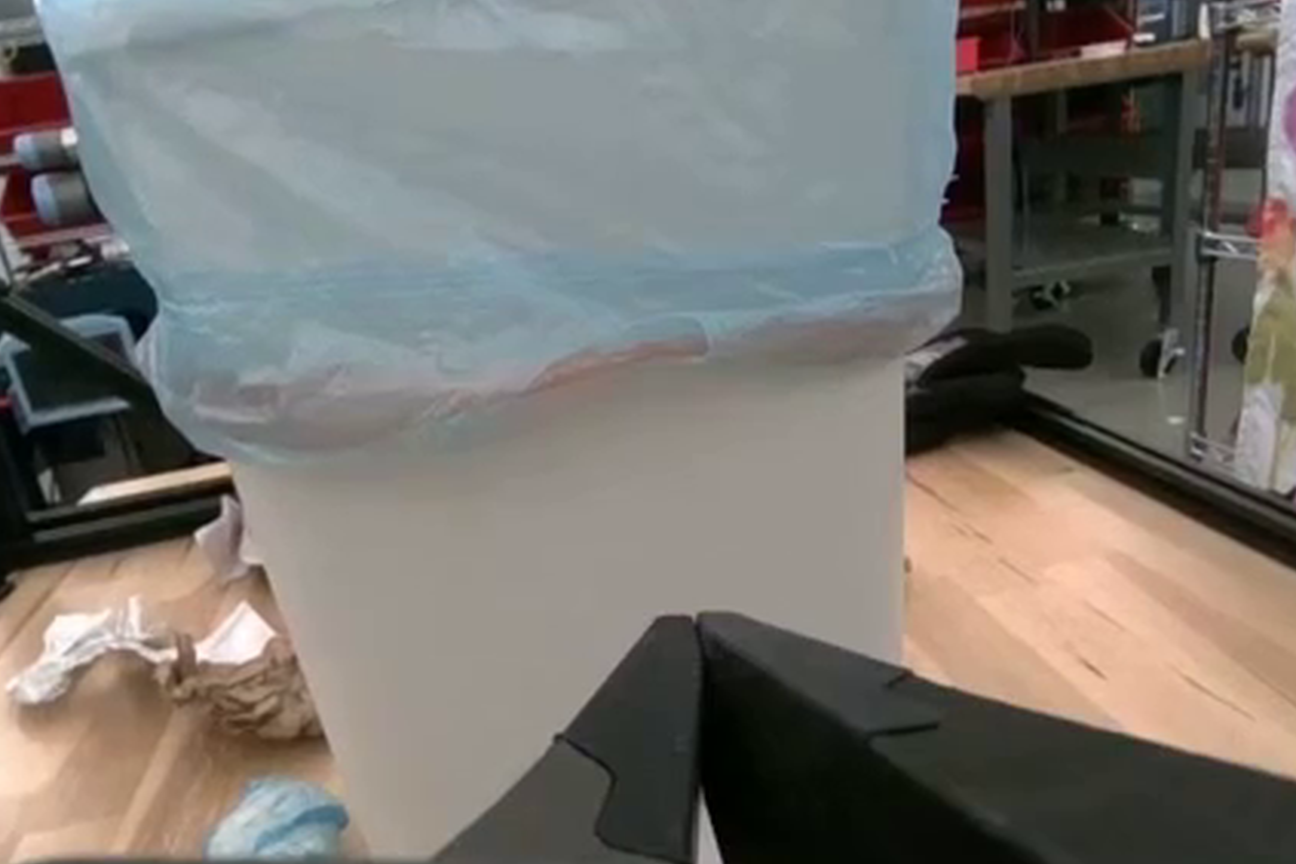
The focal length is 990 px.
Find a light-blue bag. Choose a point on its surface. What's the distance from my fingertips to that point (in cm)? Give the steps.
Where the fingertips would meet: at (693, 651), depth: about 10.9 cm
Light-blue bag: at (504, 151), depth: about 21.3 cm
Forward = object depth - fingertip depth = 21.3 - 10.9 = 10.4 cm
Right of the fingertips: about -3.1 cm
Down from the fingertips: about -9.0 cm
Distance = sqrt(forward^2 + right^2 + down^2) = sqrt(10.4^2 + (-3.1)^2 + (-9.0)^2) = 14.1 cm
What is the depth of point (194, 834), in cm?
40.3
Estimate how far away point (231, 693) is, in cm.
46.4
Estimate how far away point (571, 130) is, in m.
0.211
